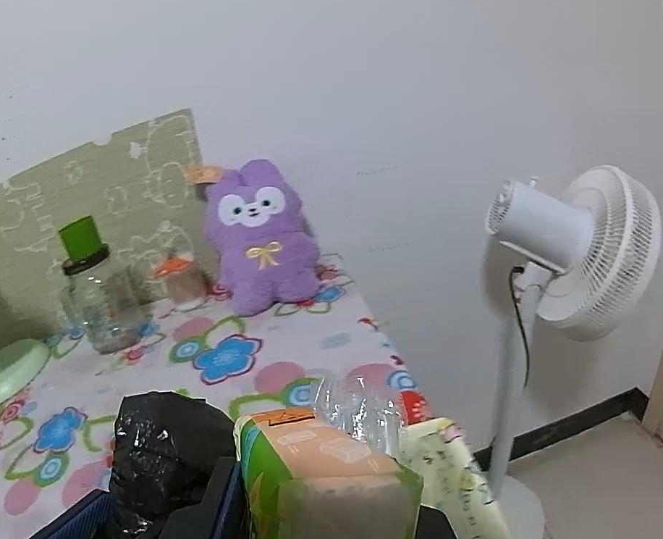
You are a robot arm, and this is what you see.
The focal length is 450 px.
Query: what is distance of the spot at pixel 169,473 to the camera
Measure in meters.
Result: 0.112 metres
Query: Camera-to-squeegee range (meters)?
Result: I can't see the squeegee here.
